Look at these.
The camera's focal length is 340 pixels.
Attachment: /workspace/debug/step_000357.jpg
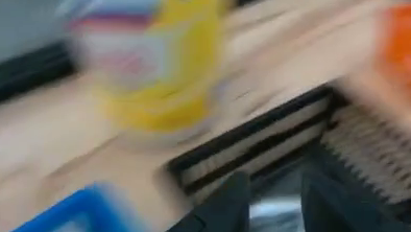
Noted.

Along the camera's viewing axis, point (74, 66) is 35.5 cm out.
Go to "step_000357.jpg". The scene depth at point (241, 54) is 38.2 cm.
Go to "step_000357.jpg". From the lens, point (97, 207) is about 18.7 cm away.
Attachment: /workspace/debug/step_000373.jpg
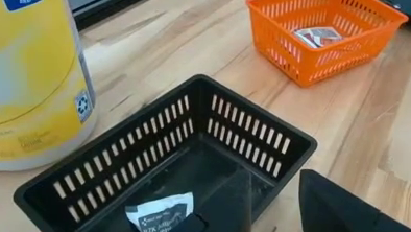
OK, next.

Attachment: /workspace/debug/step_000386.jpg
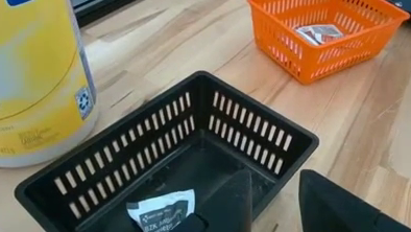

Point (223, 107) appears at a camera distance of 27.7 cm.
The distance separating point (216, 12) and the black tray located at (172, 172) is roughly 27.7 cm.
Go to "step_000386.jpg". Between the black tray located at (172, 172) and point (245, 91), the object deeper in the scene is point (245, 91).
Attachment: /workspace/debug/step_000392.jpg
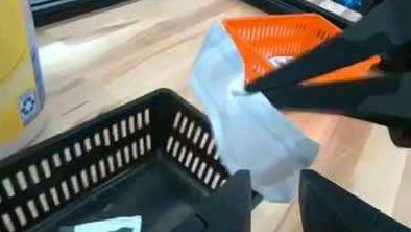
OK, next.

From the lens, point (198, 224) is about 6.9 cm away.
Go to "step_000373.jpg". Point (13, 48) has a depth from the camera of 21.6 cm.
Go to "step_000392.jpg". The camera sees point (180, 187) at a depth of 26.4 cm.
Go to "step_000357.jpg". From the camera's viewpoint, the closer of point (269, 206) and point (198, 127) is point (269, 206).
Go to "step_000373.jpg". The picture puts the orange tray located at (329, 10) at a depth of 44.6 cm.
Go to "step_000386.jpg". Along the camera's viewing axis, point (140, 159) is 27.1 cm out.
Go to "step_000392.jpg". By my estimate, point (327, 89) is 11.8 cm from the camera.
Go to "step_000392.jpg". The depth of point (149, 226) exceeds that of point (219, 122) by 10.8 cm.
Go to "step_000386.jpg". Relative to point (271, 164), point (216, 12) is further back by 20.6 cm.
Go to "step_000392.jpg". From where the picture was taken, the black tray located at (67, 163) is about 22.3 cm away.
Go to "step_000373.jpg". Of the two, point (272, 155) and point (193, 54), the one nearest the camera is point (272, 155).
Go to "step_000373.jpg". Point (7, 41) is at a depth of 21.1 cm.
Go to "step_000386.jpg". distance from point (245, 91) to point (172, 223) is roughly 16.5 cm
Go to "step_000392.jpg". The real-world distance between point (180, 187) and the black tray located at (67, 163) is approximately 8.3 cm.
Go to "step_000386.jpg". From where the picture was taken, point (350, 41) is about 33.6 cm away.
